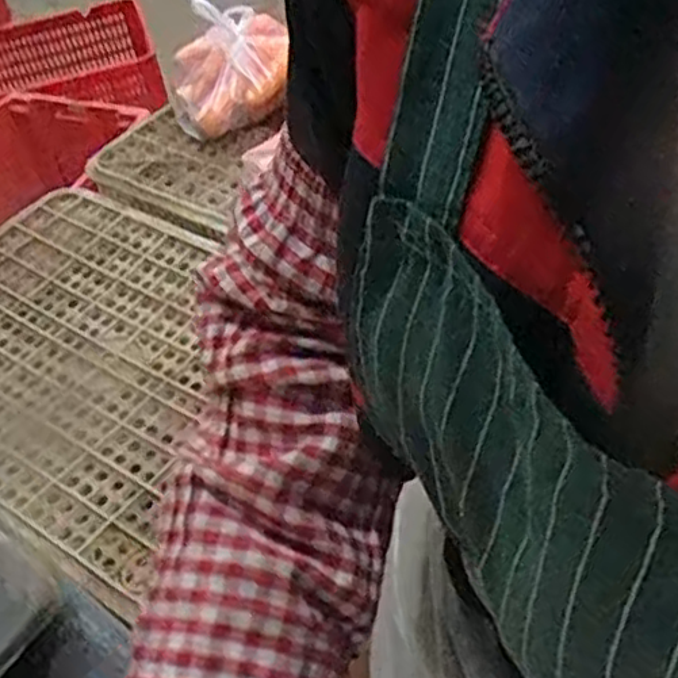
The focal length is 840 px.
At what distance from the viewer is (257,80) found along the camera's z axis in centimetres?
111.5

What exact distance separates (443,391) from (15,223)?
0.93 metres

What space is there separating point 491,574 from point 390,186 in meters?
0.11

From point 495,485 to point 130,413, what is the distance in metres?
0.69

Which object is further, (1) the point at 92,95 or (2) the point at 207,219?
(1) the point at 92,95

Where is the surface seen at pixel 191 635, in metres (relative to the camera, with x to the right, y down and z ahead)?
(-0.054, 0.108, 0.309)

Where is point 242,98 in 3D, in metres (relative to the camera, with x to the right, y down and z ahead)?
(-0.129, -0.322, 1.116)

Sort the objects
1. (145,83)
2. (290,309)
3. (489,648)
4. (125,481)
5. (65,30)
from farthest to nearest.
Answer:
(145,83) → (65,30) → (125,481) → (489,648) → (290,309)

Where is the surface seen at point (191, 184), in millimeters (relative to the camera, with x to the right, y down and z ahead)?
(-190, -199, 1076)

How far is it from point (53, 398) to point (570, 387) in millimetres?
768

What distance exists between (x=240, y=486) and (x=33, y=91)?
5.052 ft

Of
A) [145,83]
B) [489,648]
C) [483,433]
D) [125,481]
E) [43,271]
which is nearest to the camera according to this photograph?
[483,433]

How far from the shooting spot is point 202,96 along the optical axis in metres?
1.11

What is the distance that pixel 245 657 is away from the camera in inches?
12.21

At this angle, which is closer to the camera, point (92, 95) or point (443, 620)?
point (443, 620)

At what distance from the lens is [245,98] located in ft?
3.66

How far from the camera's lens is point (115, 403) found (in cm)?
86.9

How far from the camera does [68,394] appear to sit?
2.896 feet

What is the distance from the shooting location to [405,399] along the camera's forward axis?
24.7cm

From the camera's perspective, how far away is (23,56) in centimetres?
166.2

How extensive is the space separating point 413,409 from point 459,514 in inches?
1.26

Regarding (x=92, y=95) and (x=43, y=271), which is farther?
(x=92, y=95)

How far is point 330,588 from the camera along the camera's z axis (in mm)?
329
